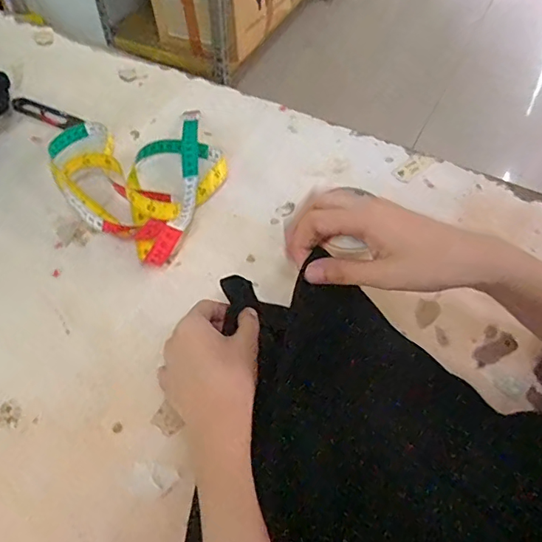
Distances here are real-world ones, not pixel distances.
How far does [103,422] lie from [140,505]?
7.2 centimetres

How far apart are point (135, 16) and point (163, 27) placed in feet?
0.372

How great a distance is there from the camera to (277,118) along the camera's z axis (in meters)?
0.606

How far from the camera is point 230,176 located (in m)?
0.549

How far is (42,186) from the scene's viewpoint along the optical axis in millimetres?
539

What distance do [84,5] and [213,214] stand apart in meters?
1.696

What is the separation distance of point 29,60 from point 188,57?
110.6cm

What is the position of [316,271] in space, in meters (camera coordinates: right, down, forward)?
(0.032, 0.000, 0.345)

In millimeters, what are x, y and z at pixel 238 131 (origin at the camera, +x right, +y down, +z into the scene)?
(-38, -167, 591)

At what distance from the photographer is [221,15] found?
1534 millimetres

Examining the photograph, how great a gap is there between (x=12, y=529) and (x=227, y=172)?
0.373m

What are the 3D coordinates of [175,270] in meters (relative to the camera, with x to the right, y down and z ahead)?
(-0.093, 0.000, 0.482)

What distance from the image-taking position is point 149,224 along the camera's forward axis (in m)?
0.504

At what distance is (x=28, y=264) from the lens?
487 millimetres

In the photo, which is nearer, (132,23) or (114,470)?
(114,470)

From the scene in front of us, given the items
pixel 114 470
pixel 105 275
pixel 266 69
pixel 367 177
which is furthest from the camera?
pixel 266 69

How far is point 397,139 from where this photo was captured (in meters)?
2.348

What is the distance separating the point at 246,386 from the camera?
0.339 m

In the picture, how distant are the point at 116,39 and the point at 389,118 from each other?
1.267 meters

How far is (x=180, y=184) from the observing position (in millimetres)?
542

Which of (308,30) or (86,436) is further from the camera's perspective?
(308,30)

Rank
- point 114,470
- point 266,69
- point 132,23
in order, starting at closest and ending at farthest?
point 114,470
point 132,23
point 266,69

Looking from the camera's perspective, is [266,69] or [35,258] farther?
[266,69]
